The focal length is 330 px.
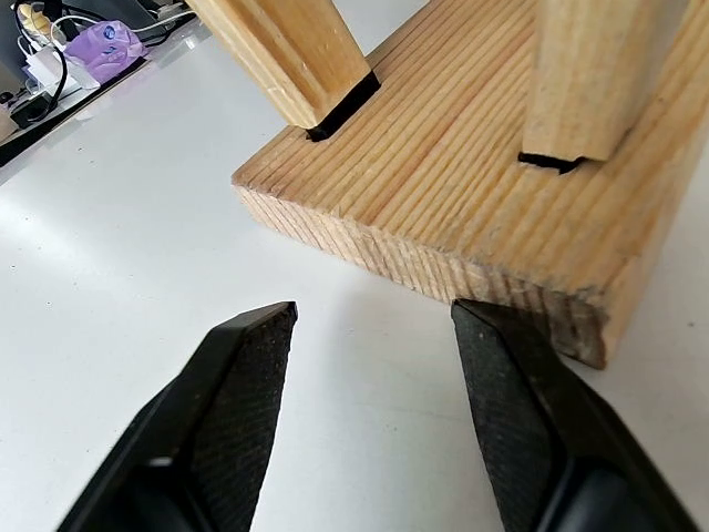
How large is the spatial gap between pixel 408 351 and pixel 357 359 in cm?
1.7

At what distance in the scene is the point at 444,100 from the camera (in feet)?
0.438

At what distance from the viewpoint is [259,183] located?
0.484 ft

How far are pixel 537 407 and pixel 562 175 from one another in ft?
0.215

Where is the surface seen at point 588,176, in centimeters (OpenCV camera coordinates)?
(5.8, -2.9, 8.8)

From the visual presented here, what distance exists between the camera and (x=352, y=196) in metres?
0.119

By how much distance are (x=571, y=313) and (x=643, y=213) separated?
0.028 meters

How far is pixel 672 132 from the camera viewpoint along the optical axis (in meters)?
0.086

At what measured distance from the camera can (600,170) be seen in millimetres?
87

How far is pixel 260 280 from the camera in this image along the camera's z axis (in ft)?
0.474

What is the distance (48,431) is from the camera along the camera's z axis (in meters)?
0.134

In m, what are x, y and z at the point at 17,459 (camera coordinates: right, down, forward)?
(-0.139, 0.069, 0.131)

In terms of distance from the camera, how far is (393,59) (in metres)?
0.172

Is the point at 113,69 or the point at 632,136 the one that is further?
the point at 113,69

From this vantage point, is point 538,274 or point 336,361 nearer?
point 538,274

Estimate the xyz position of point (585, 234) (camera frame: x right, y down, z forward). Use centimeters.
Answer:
(5.2, -1.2, 7.9)

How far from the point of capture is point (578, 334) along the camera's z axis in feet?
0.262

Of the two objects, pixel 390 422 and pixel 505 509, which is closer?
pixel 505 509

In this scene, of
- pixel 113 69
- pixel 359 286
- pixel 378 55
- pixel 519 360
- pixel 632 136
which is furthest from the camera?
pixel 113 69

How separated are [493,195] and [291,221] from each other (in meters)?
0.082

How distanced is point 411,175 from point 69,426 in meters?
0.164

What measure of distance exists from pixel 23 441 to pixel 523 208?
8.10 inches

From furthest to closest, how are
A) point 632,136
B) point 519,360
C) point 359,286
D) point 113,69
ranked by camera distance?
point 113,69, point 359,286, point 632,136, point 519,360
